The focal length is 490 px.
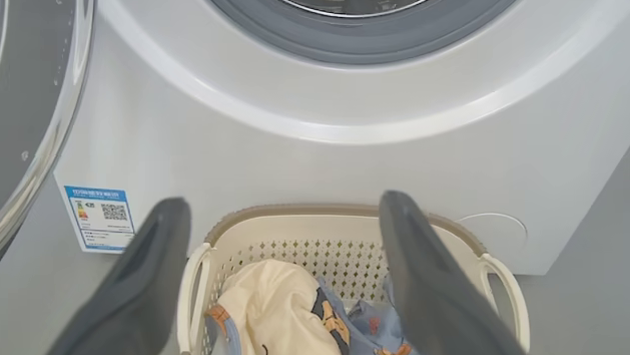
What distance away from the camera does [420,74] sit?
44.3 centimetres

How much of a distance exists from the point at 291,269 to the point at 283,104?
154 mm

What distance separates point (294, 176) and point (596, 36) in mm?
293

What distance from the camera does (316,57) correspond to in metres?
0.429

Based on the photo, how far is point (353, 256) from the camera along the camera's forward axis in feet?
1.825

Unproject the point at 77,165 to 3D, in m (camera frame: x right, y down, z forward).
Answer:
(-0.237, -0.011, 0.489)

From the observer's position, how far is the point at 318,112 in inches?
18.44

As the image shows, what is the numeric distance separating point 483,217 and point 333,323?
20.3 cm

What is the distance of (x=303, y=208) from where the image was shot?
0.521 m

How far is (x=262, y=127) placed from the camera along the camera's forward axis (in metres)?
0.460

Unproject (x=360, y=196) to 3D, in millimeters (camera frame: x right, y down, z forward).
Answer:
(46, 19, 525)

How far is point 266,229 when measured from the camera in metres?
0.523

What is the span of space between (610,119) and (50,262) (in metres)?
0.613

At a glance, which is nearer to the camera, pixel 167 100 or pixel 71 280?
pixel 167 100

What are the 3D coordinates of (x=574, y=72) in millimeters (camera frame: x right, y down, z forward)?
(219, -89, 422)

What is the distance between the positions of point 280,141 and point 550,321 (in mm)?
383

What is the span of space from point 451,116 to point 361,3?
134 millimetres

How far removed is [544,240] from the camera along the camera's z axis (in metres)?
0.577

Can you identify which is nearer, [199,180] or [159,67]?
[159,67]

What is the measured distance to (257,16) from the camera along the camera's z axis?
404 mm

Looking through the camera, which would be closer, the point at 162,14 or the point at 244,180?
the point at 162,14
